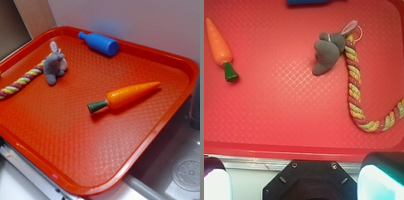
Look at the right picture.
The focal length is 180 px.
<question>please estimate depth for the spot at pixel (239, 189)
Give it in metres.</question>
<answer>The camera is 0.281 metres from the spot at pixel (239, 189).</answer>
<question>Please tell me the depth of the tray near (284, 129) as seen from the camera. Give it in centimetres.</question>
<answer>About 29.3 centimetres from the camera.</answer>
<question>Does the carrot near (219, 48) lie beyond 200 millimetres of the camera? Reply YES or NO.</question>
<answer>YES</answer>
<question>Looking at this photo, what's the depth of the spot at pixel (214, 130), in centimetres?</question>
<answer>Looks like 28.6 centimetres.</answer>
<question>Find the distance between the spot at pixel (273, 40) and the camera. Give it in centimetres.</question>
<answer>I'd estimate 31.0 centimetres.</answer>
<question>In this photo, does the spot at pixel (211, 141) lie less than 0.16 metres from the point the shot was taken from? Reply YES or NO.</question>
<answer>NO</answer>
